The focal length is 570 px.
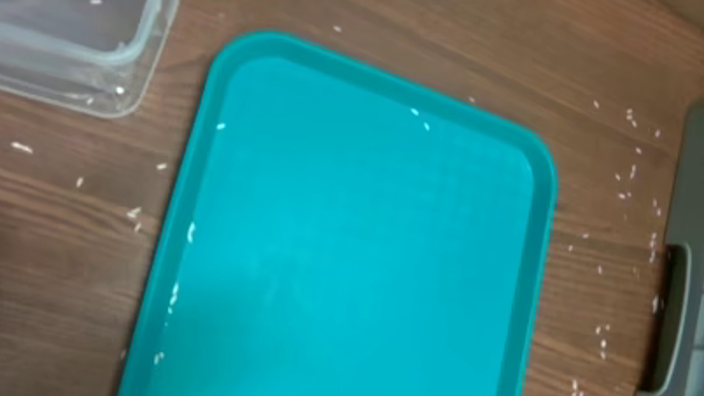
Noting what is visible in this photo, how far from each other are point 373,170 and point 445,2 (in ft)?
0.55

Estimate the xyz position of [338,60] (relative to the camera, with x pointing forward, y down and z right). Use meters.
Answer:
(0.445, -0.103, -0.008)

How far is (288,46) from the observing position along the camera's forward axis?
1.433 ft

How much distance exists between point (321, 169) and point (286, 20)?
0.382 feet

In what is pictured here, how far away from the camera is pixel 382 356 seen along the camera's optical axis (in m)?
0.44

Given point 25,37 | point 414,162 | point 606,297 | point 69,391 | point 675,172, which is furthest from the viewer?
point 675,172

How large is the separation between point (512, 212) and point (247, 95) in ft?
0.79

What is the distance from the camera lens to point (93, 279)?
0.39 meters

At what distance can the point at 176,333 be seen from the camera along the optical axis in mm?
398

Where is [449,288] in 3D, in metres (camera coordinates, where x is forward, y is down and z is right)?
(0.466, 0.075, 0.082)

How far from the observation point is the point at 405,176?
465mm

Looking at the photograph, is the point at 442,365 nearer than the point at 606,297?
Yes

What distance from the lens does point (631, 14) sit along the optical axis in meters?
0.57

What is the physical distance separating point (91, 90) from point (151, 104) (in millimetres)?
36

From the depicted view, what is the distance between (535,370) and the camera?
48.5cm

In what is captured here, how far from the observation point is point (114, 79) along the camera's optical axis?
399 mm

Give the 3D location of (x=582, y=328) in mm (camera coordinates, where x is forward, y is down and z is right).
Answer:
(506, 122, 216)

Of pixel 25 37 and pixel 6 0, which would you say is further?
pixel 6 0

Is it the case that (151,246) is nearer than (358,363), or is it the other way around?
(151,246)

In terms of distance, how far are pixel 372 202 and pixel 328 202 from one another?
3.6 cm

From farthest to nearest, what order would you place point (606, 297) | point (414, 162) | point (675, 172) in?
point (675, 172)
point (606, 297)
point (414, 162)

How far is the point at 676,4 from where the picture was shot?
57.8 cm

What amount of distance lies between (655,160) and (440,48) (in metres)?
0.26
